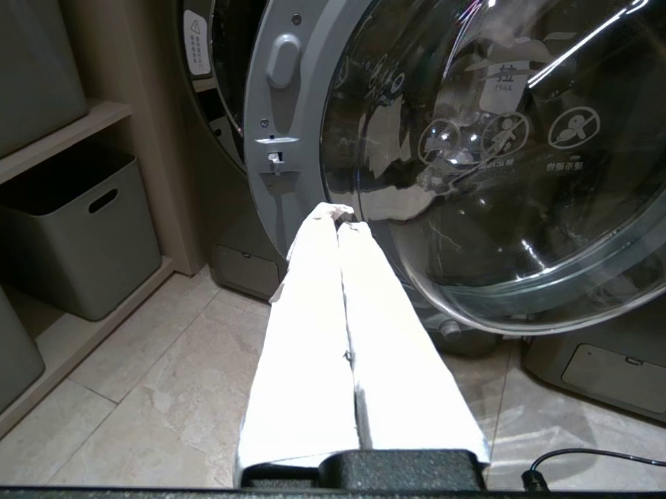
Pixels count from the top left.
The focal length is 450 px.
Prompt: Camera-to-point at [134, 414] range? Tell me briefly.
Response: Maybe 86.9 centimetres.

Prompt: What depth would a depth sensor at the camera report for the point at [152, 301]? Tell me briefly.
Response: I'd estimate 109.2 centimetres.

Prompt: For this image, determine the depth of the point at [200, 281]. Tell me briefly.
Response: Its depth is about 113.4 centimetres.

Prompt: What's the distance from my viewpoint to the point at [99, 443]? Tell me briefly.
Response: Roughly 82.1 centimetres from the viewpoint.

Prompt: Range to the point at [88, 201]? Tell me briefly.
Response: I'd say 88.9 centimetres.

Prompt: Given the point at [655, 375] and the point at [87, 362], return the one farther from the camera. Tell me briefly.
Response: The point at [87, 362] is more distant.

